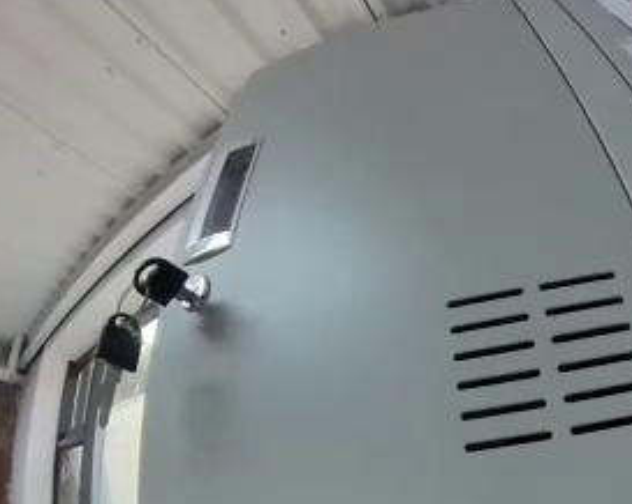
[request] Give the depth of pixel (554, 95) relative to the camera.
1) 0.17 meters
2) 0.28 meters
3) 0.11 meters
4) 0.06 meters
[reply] 1
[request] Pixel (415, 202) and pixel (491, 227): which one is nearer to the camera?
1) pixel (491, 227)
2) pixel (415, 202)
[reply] 1
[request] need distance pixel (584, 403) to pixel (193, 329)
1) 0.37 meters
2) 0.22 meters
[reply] 2
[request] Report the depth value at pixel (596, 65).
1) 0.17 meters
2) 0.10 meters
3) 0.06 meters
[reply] 1
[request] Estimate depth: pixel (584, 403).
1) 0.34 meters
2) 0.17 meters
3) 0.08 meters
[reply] 3
